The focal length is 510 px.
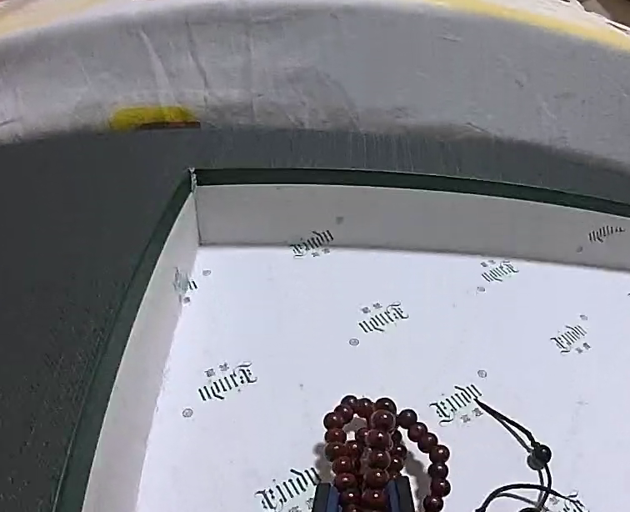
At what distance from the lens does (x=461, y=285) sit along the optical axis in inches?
7.62

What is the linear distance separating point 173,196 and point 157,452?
3.51 inches

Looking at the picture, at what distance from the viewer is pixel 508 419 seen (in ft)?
0.471

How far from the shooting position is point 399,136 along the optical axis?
0.368m

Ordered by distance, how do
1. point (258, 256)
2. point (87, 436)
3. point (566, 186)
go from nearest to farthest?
point (87, 436), point (258, 256), point (566, 186)

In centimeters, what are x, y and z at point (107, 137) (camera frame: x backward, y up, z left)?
(-35.9, 9.6, 15.5)

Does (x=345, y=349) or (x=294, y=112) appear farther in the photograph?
(x=294, y=112)

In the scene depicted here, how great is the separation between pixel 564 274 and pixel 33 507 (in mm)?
218

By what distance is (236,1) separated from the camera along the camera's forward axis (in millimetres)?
374

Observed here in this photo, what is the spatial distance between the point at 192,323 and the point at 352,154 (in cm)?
19.1

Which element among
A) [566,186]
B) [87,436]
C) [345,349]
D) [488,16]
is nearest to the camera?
[87,436]

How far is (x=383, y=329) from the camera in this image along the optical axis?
0.566ft

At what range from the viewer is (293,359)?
161 millimetres

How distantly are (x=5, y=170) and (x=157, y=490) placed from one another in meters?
0.298

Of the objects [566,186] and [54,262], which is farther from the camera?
[566,186]

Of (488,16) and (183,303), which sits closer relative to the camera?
(183,303)

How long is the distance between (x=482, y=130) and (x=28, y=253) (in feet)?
1.052

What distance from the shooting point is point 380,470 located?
0.114 meters

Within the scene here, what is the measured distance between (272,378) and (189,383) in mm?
26

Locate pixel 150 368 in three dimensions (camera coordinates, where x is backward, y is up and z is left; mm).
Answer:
(-146, -32, 50)

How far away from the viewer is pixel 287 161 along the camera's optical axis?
318mm

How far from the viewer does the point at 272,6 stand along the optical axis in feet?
1.205

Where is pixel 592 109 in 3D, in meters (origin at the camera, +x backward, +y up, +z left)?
(-0.363, 0.131, -0.218)
